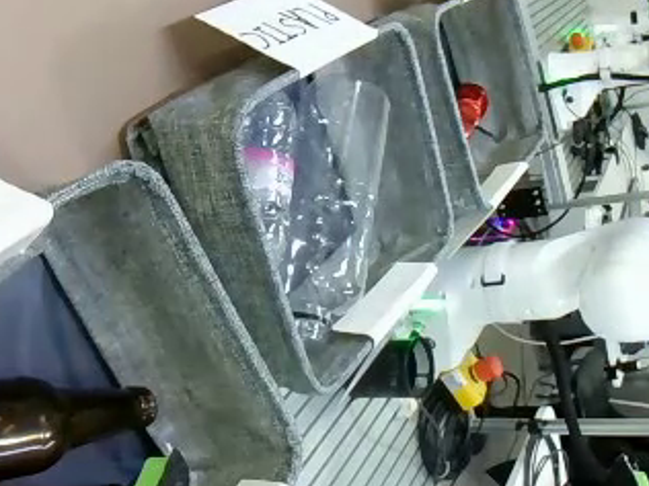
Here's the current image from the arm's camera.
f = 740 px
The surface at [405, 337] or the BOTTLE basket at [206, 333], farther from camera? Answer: The surface at [405, 337]
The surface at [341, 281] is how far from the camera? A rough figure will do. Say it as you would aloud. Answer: Sixty-eight centimetres
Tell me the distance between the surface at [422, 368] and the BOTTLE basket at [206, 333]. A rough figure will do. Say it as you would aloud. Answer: Sixty centimetres
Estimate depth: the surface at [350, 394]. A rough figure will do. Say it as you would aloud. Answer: Ninety-seven centimetres
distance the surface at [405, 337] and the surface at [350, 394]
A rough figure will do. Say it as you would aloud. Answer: Twelve centimetres
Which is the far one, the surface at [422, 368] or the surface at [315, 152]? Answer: The surface at [422, 368]
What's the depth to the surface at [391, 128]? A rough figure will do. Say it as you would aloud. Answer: Seventy-one centimetres
